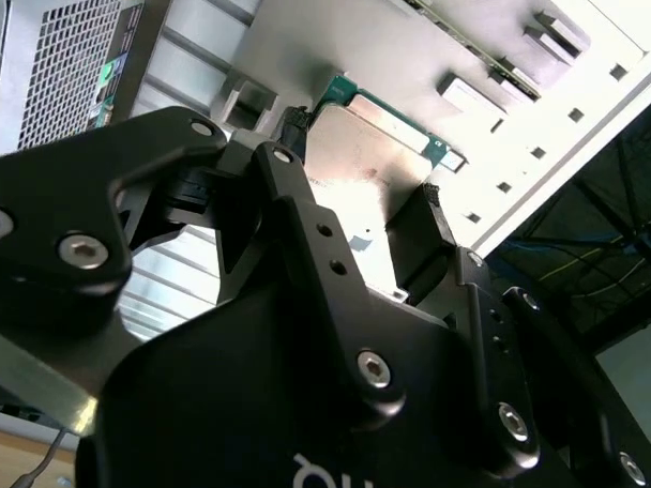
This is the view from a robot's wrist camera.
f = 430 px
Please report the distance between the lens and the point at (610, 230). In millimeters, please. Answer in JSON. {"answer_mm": 1371}
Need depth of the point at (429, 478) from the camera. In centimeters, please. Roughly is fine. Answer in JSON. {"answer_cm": 7}
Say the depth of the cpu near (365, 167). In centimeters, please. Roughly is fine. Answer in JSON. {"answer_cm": 15}
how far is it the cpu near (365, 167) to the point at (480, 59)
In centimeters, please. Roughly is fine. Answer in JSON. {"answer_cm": 23}
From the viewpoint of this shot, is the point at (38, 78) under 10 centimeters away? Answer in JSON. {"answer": false}
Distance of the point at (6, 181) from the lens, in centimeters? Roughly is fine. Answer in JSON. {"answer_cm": 7}
